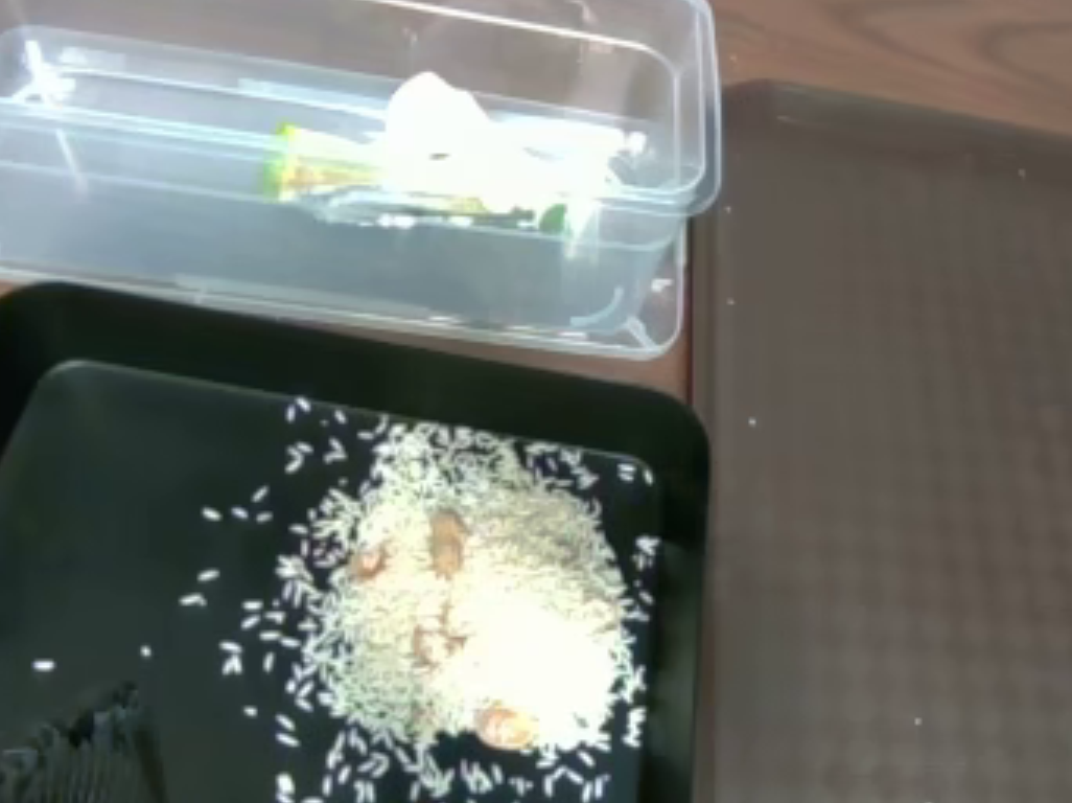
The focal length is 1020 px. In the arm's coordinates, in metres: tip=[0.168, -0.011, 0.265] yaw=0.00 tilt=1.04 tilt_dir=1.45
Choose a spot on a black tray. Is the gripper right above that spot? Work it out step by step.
Black tray: at (123, 409)
Going straight down, the gripper lands: below the picture
Error right in the picture ≈ -0.138 m
Error up in the picture ≈ 0.176 m
Picture right, in the arm's axes = (cos(yaw), sin(yaw)) = (cos(0.00), sin(0.00)) = (1.000, 0.000)
Picture up, in the arm's axes = (-sin(yaw), cos(yaw)) = (0.000, 1.000)
Move = error right * picture right + error up * picture up = -0.138 * (1.000, 0.000) + 0.176 * (0.000, 1.000) = (-0.138, 0.176) m
New position = tip + move = (0.168, -0.011) + (-0.138, 0.176) = (0.030, 0.165) m
Length of the move = sqrt((-0.138)^2 + 0.176^2) = 0.224 m
Lined up (within 0.02 m)? 0.224 >= 0.02, so no
